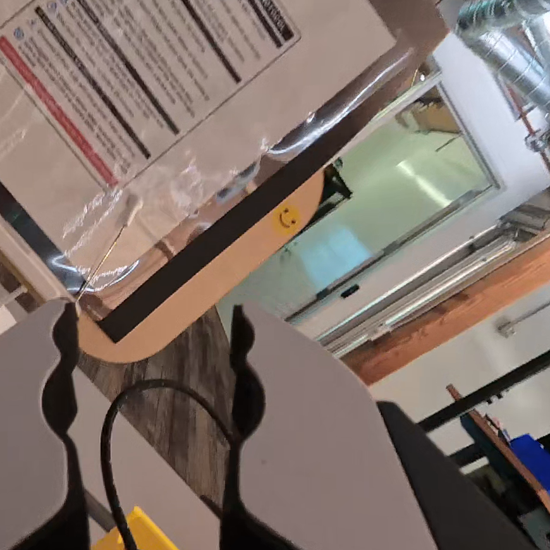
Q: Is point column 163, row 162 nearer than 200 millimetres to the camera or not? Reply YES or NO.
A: NO
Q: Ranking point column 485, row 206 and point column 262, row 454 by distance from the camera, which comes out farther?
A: point column 485, row 206
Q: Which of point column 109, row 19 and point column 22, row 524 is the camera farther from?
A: point column 109, row 19
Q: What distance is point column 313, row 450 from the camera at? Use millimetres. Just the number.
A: 83
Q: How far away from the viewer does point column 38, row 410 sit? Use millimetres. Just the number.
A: 81
